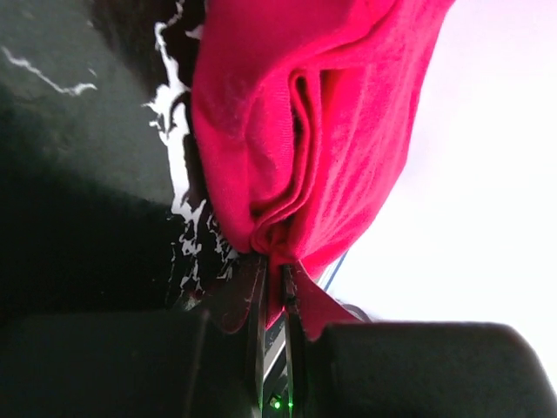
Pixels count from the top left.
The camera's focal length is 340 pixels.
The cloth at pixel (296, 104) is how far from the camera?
8.9 centimeters from the camera.

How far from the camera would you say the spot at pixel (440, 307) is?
Estimated at 54.1 centimeters.

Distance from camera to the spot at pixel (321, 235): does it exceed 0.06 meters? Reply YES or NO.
YES

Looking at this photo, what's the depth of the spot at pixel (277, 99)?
That's 7.9 centimeters.

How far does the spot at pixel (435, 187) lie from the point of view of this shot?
I'd estimate 44.9 centimeters.

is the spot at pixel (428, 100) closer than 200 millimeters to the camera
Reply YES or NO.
NO

